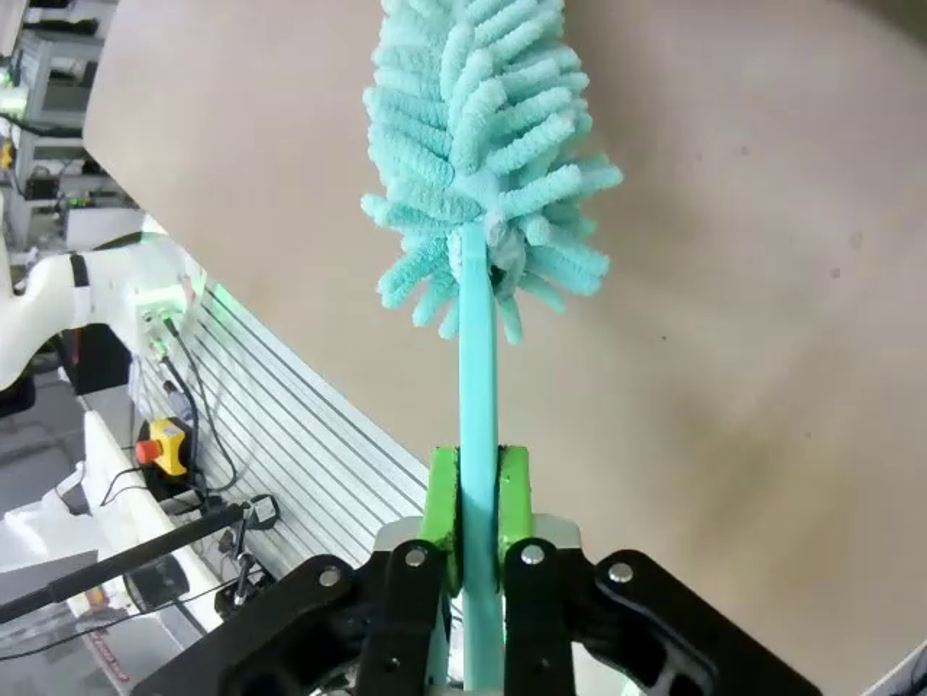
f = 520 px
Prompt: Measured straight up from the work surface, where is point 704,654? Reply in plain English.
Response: Its height is 8.9in.

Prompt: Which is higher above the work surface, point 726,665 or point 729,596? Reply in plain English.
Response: Point 726,665 is higher.

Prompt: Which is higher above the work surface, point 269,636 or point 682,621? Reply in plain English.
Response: It's point 269,636.

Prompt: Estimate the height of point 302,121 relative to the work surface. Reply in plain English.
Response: It's 0.0in up.

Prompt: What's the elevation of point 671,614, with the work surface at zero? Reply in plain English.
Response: It's 8.6in up.

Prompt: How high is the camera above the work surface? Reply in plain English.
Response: It's 11.8in up.

